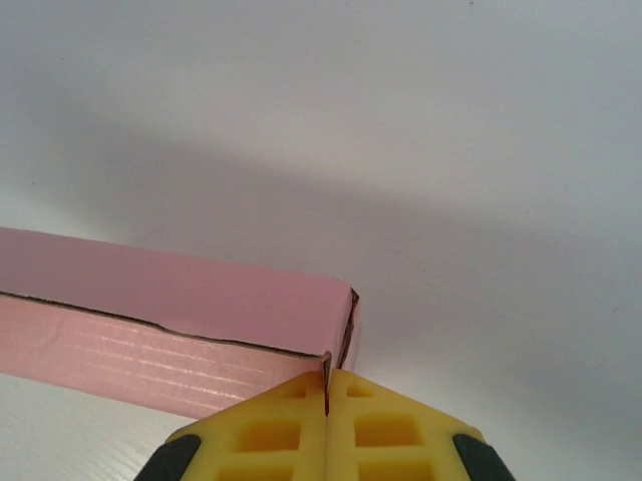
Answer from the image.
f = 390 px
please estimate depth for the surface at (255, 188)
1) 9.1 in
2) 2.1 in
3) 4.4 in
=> 1
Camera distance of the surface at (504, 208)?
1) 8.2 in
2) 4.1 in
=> 1
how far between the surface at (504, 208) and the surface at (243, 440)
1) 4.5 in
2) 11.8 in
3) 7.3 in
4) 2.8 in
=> 3
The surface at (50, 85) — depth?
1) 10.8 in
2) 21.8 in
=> 1
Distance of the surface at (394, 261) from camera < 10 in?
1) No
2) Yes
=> 2
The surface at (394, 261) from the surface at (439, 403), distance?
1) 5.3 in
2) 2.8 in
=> 2
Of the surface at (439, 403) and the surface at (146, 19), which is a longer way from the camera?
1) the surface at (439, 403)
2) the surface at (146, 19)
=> 2
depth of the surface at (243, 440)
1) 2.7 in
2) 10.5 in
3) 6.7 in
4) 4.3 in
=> 1
